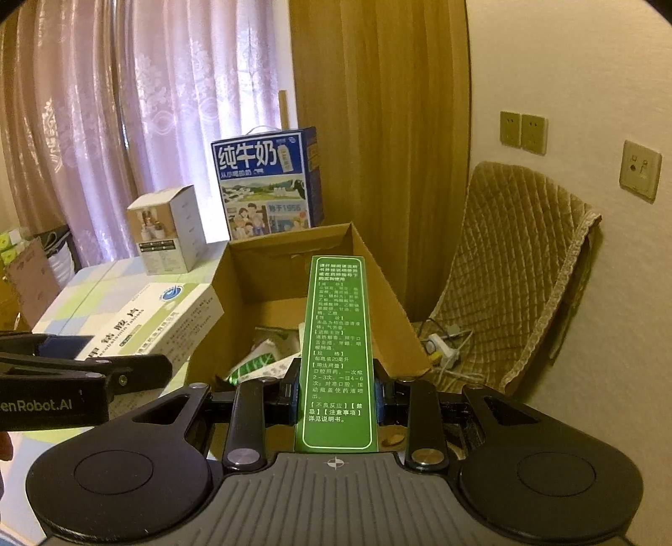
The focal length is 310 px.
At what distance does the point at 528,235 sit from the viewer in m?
0.587

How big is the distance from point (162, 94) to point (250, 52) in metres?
0.488

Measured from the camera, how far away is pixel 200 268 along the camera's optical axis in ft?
2.290

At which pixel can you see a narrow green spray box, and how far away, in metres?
(336,353), 0.121 metres

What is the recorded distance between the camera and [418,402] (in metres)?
0.081

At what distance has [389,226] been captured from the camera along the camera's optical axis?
0.907m

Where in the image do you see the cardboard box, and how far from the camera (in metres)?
(375,270), 0.390 metres

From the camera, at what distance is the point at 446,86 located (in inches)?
27.76

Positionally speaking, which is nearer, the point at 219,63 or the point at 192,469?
the point at 192,469

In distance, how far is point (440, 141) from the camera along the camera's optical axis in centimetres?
79.3

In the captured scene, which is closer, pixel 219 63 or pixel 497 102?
pixel 497 102

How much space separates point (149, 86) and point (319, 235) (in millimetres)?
1427

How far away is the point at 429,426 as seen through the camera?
0.069 metres

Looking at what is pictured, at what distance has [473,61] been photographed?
2.154ft

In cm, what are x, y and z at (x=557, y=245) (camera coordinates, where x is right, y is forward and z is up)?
(42.9, 49.5, 8.5)

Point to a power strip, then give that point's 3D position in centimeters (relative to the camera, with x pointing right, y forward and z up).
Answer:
(441, 349), at (28.3, 80.2, -15.9)

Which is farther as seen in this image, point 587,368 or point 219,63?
point 219,63

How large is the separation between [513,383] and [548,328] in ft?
0.553

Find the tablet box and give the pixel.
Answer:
(139,324)

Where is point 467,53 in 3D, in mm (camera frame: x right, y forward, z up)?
(376, 652, 675)

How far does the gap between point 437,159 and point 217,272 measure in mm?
707

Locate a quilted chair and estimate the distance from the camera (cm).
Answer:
(517, 269), 63.2 cm
